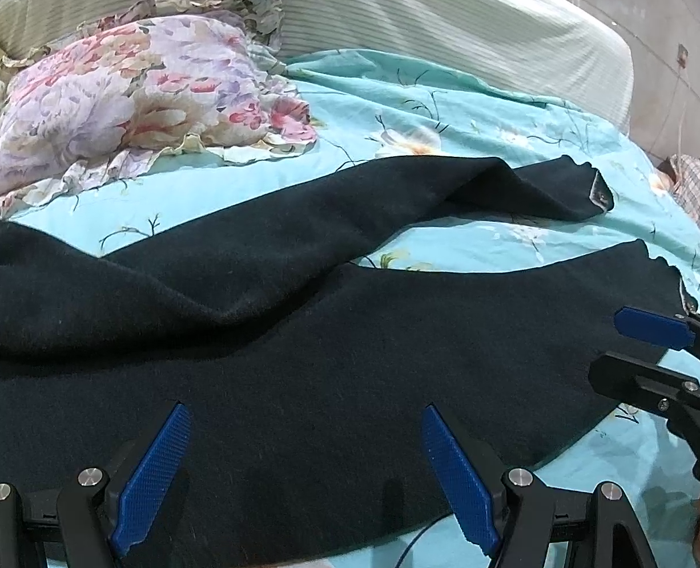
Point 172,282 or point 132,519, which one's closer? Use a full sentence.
Out of point 132,519 and point 172,282, closest to the camera is point 132,519.
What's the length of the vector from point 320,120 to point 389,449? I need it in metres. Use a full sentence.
Point 320,120 and point 389,449 are 0.378 meters apart.
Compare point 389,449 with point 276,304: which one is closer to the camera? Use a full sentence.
From the camera's viewpoint, the closer of point 389,449 and point 276,304 is point 389,449.
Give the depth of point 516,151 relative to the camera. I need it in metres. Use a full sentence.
The depth of point 516,151 is 0.384 meters.
